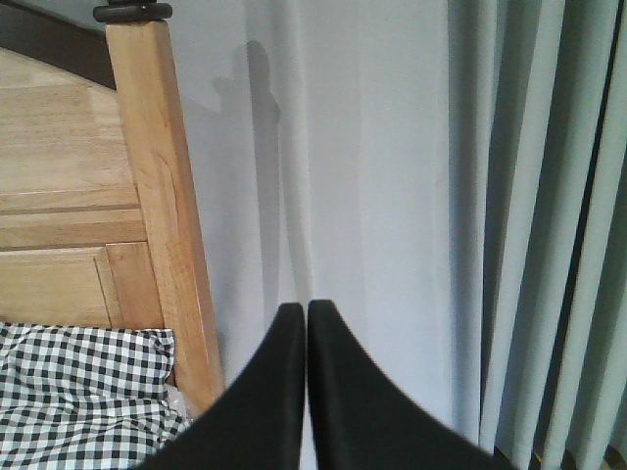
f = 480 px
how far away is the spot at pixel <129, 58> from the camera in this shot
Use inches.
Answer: 23.1 in.
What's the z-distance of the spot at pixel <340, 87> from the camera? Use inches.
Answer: 27.9 in.
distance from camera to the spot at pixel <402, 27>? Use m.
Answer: 0.693 m.
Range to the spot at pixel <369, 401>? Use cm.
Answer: 7.5 cm.
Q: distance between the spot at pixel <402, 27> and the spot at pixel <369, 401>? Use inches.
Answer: 27.3 in.
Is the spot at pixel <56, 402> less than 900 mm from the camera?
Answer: Yep.
